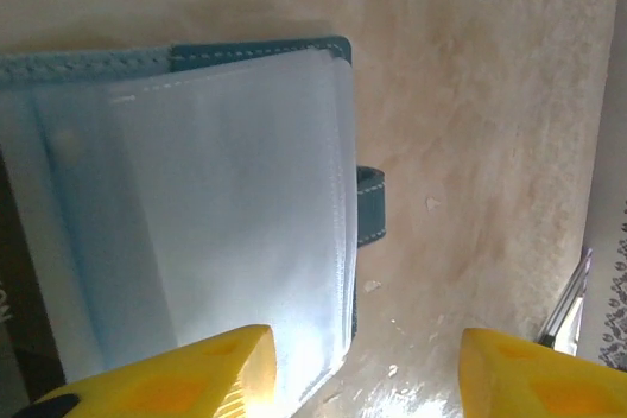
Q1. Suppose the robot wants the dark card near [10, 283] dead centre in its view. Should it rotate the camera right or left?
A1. left

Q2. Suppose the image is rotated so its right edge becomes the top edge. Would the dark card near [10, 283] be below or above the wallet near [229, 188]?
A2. below

